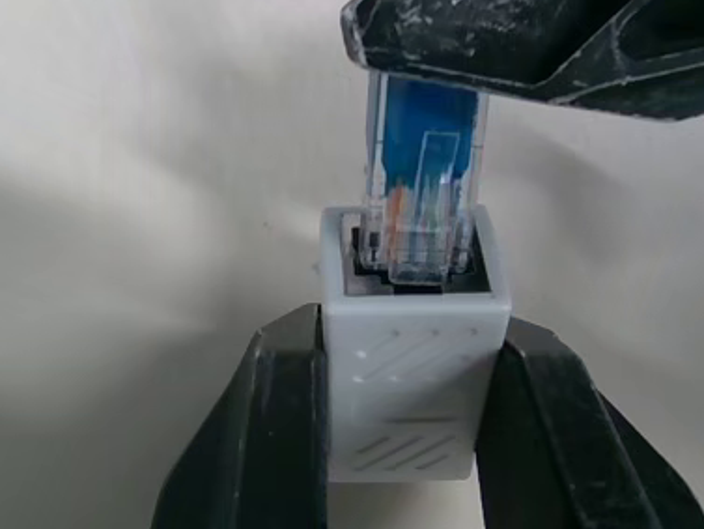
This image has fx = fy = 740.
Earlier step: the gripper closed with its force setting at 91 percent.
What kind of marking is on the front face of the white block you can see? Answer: Slanted raised lines
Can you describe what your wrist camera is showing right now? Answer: Two dark jaws hold a small white block-shaped socket from either side, above a plain pale background. A clear plastic connector on a blue cable sits at the socket's opening, and another scuffed black gripper part reaches in from the upper right.
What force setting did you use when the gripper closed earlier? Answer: 91 percent
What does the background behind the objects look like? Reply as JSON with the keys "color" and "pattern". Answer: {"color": "off-white", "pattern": "plain, with soft shadows"}
What is the range offset of the spot at pixel 693,303 behind the spot at pixel 475,243? Roughly is fine. Answer: I'd say 4 cm.
